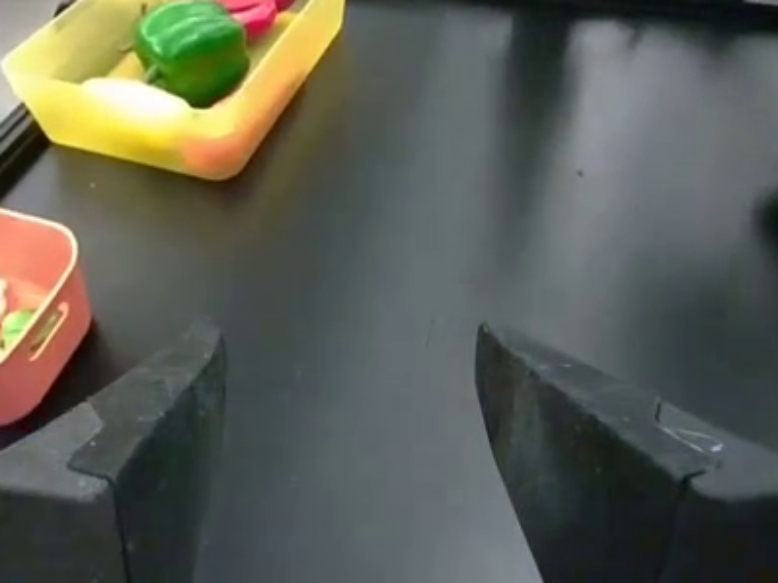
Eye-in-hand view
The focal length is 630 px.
Which way is the green pepper at (188, 36) from the fingertips, left or right, and how far? Round it.
Answer:
left 9 centimeters
Say whether I should move up or down, in my camera's view, to point at the green pepper at (188, 36).
Answer:
up
Please report the distance between the lens and the green pepper at (188, 36). Round it.
Answer:
45 centimeters
